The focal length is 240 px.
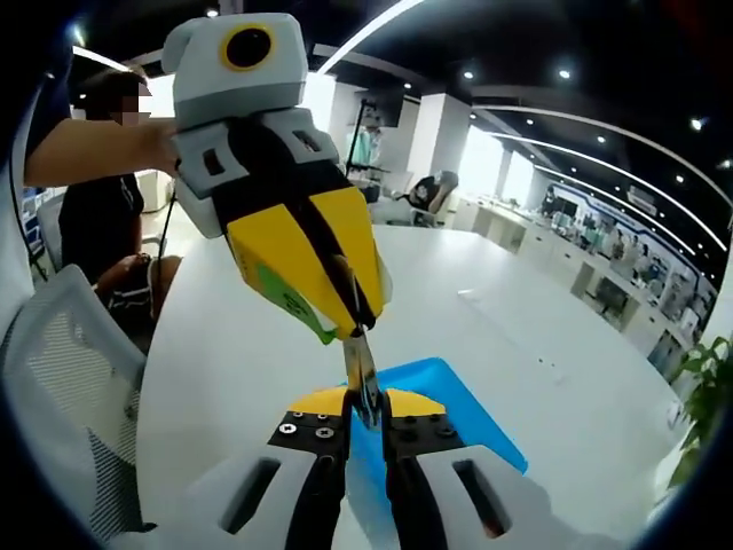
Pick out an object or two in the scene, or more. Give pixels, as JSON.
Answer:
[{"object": "tweezers", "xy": [361, 371]}]

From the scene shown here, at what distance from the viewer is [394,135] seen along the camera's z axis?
11.883ft

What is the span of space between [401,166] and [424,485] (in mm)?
4412

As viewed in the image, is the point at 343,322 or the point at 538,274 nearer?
the point at 343,322

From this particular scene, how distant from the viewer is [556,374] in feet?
1.036

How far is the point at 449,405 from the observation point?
23.1cm

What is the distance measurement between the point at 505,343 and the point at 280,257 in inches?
17.01

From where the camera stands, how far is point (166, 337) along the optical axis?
0.242 m

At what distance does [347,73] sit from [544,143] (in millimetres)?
4111

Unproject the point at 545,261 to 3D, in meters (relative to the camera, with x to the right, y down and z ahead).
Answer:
(1.860, -0.199, 2.033)

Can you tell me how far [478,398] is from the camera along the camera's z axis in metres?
0.269

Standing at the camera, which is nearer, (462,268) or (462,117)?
(462,268)

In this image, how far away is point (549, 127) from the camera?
2811 millimetres

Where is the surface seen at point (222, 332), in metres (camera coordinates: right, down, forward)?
(-0.199, 0.071, 0.285)

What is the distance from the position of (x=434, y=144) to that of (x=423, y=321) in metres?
3.996

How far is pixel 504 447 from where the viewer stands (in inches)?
6.38

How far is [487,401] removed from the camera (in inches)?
10.35

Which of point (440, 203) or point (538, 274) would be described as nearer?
point (538, 274)
